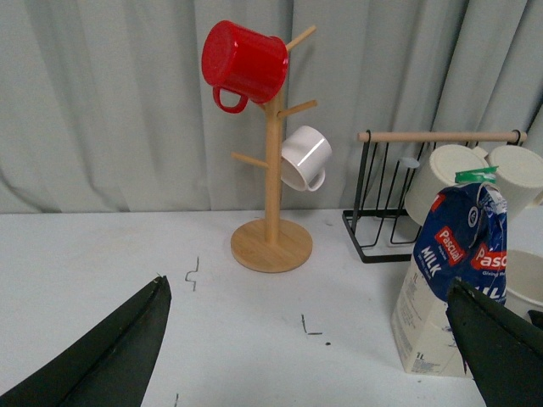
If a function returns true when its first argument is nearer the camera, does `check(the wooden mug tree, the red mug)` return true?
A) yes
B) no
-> B)
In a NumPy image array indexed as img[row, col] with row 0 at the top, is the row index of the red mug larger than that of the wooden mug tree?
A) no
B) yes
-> A)
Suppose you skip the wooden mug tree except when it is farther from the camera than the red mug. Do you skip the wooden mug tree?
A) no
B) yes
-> A)
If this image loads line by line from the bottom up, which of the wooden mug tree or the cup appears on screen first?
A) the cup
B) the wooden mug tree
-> B)
